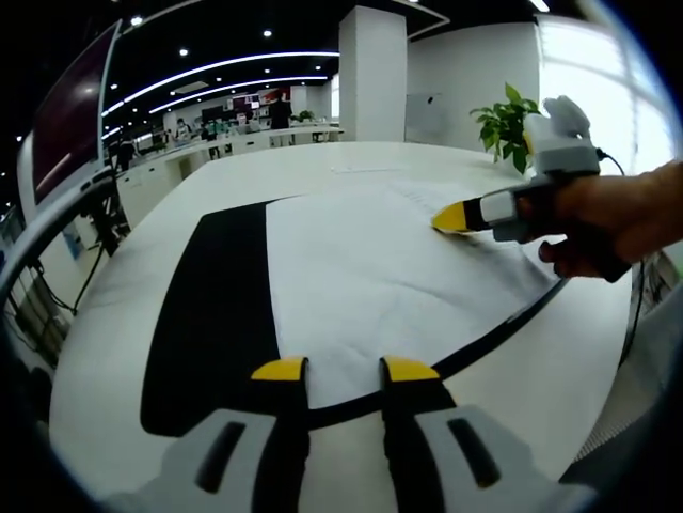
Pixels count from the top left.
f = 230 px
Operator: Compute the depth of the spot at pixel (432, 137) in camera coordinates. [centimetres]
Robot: 278.0
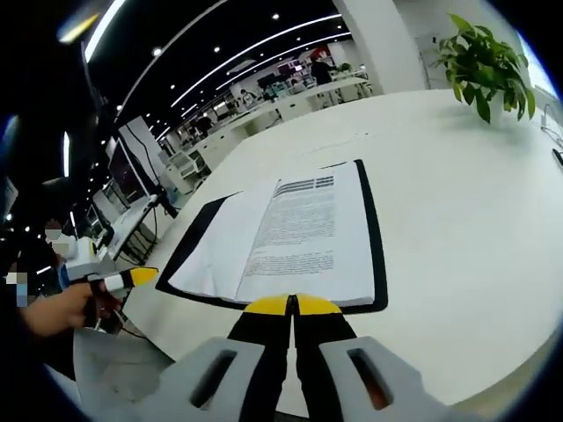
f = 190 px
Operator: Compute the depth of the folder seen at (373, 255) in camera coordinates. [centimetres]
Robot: 20.6
